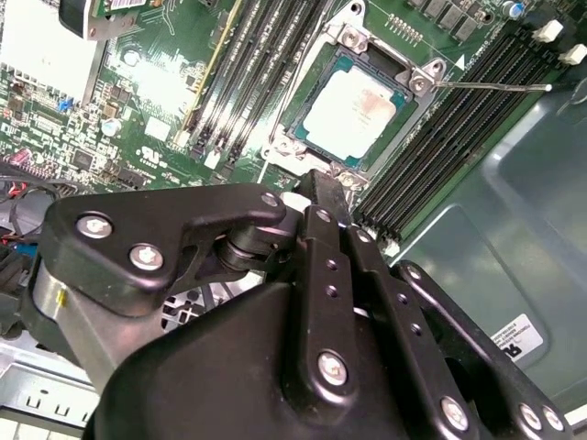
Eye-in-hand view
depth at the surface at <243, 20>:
19 centimeters.
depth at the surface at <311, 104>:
21 centimeters.
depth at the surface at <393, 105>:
21 centimeters.
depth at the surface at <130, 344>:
7 centimeters.
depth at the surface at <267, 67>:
20 centimeters.
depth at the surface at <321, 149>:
23 centimeters.
